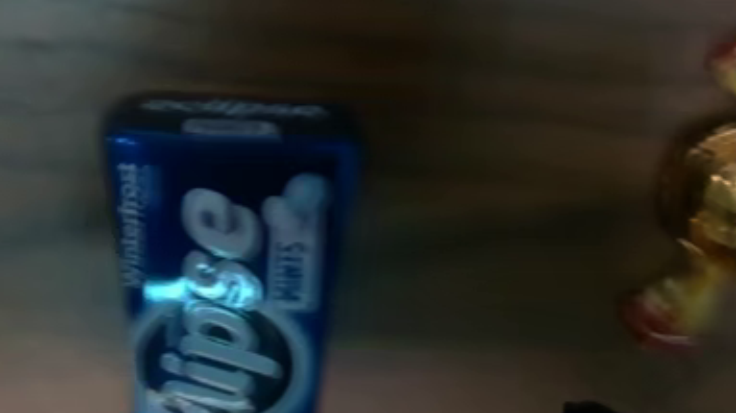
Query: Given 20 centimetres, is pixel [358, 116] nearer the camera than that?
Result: Yes.
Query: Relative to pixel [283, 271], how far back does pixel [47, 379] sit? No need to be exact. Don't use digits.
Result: Three centimetres.
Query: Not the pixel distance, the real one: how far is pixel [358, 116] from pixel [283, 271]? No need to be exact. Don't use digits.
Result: Three centimetres.
